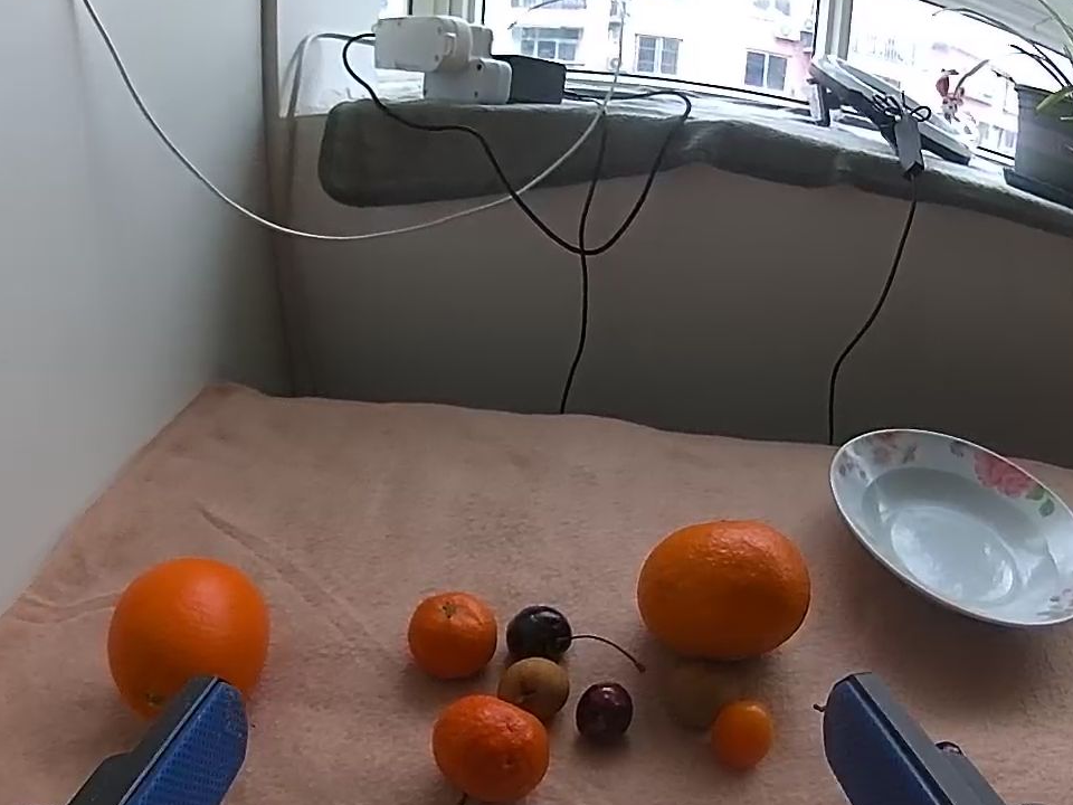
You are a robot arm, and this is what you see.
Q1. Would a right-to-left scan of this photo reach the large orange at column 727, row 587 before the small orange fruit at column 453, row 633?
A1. yes

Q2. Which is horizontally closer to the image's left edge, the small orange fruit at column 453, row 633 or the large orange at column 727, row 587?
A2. the small orange fruit

